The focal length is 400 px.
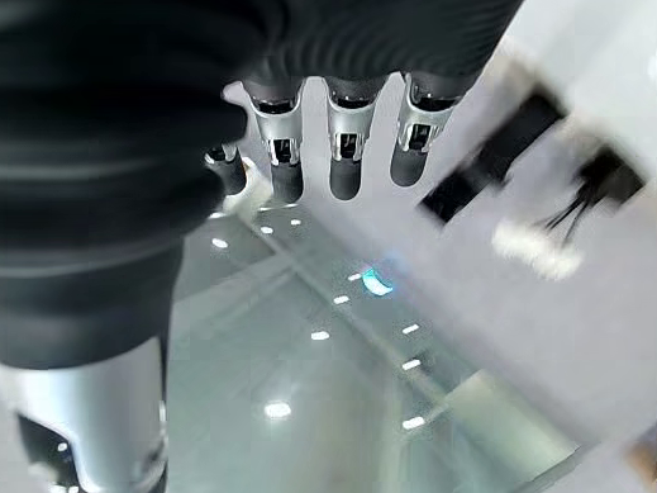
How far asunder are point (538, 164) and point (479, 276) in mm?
170

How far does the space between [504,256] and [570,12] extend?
11.70 inches

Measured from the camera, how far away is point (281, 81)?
108mm

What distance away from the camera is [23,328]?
0.051 meters

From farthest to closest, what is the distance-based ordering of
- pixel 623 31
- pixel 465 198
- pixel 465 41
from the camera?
pixel 465 198 > pixel 623 31 > pixel 465 41

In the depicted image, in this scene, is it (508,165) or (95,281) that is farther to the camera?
(508,165)

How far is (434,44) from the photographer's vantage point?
97 millimetres

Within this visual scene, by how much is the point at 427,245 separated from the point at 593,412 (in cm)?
35.0

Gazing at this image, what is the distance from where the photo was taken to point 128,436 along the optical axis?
2.74 inches

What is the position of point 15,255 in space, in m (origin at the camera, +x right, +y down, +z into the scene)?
(-0.038, 0.001, 0.047)

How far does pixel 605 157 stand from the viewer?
48.3 cm

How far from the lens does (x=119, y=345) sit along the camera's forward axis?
6.1 cm

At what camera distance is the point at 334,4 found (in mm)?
71

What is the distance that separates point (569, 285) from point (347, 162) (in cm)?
51.8

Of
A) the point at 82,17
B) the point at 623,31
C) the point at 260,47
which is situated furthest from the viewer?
the point at 623,31

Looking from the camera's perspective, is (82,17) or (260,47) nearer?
(82,17)

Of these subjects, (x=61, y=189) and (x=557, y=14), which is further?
(x=557, y=14)

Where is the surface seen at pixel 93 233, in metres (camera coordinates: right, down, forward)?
(-0.031, -0.002, 0.052)

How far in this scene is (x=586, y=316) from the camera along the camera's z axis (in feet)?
1.879

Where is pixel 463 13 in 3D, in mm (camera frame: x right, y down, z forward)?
(26, -44, 82)

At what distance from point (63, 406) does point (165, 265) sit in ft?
0.087

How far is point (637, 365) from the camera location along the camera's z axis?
0.567 meters

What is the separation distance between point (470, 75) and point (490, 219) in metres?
0.506
